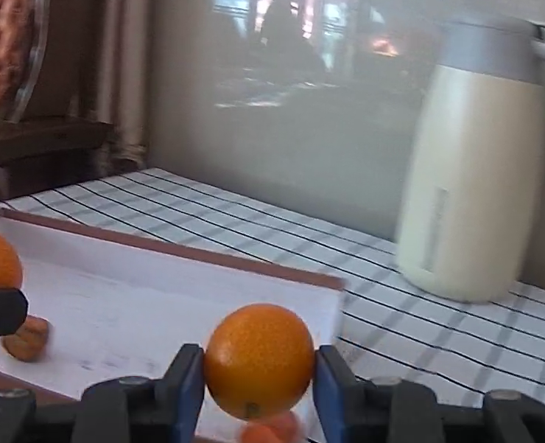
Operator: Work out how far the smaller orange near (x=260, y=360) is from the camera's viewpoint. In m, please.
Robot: 0.133m
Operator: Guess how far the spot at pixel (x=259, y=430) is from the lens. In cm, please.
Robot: 28.4cm
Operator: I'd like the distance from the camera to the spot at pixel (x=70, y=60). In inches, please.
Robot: 31.2in
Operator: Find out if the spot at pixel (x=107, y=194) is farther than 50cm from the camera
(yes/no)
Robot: Yes
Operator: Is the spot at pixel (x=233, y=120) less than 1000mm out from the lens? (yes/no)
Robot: Yes
